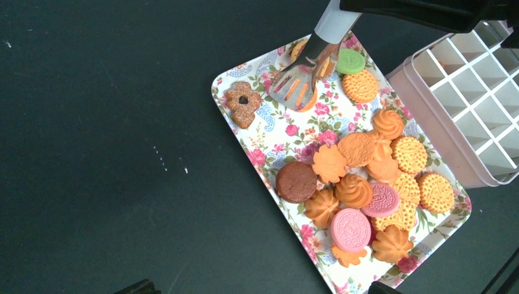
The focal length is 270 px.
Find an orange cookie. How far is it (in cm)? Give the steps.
Location: (409, 153)
Edges: (400, 136), (419, 171)
Apparent size = √((419 − 400)² + (171 − 136)²) = 40 px
True size ≈ 4.7 cm
Distance = focal length × true size / apparent size = 270 × 4.7 / 40 = 31.7 cm
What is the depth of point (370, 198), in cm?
28.8
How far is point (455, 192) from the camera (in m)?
0.330
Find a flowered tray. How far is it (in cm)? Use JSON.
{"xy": [285, 135], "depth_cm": 31.0}
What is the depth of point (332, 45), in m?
0.211
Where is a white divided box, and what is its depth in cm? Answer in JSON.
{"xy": [460, 73], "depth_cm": 33.5}
